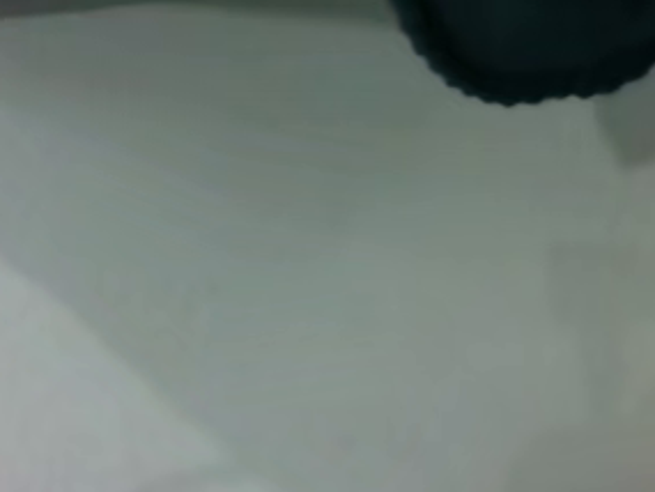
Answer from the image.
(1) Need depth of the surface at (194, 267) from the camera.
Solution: 22.9 cm
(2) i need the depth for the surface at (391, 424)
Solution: 22.2 cm
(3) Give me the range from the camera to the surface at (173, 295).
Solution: 22.8 cm
